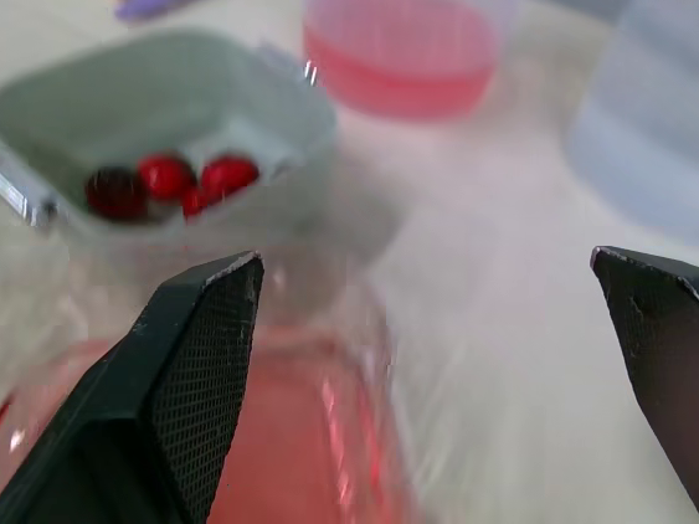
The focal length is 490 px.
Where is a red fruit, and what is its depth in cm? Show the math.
Location: (166, 175)
Opposite edges: (147, 186), (189, 165)
Size in the image = sqrt((189 - 147)^2 + (186 - 165)^2) = 47 px
Physical size: about 2.8 cm
Depth = focal length * physical size / size in the image = 490 * 2.8 / 47 = 29.2 cm
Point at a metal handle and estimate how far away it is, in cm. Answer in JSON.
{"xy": [20, 189], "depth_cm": 21.5}
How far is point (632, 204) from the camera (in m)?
0.323
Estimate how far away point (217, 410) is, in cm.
7.3
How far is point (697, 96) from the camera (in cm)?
27.2
